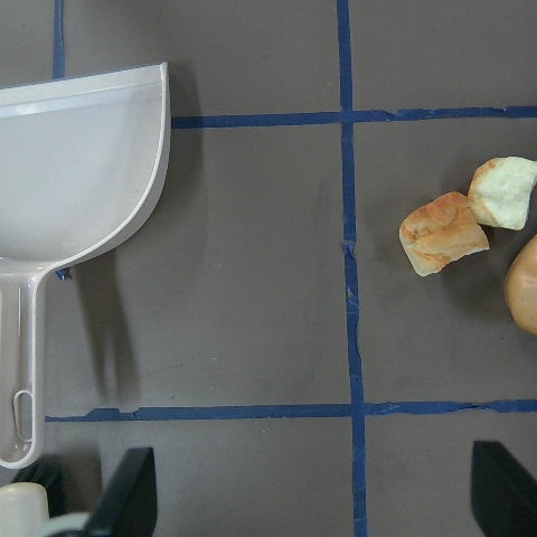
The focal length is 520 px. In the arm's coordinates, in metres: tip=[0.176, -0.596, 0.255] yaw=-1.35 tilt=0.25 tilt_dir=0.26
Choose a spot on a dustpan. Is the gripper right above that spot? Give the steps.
Dustpan: pixel (38, 176)
Going straight down, the gripper lands at: (293, 389)
Offset right in the image ~ -0.205 m
Offset up in the image ~ 0.175 m
Image right, in the arm's axes = (cos(yaw), sin(yaw)) = (cos(-1.35), sin(-1.35)) = (0.219, -0.976)
Image up, in the arm's axes = (-sin(yaw), cos(yaw)) = (0.976, 0.219)
Move = offset right * image right + offset up * image up = -0.205 * (0.219, -0.976) + 0.175 * (0.976, 0.219) = (0.126, 0.238) m
New position = tip + move = (0.176, -0.596) + (0.126, 0.238) = (0.302, -0.358) m
Distance to move = sqrt(0.126**2 + 0.238**2) = 0.269 m
Lined up (within 0.02 m)? 0.269 >= 0.02, so no
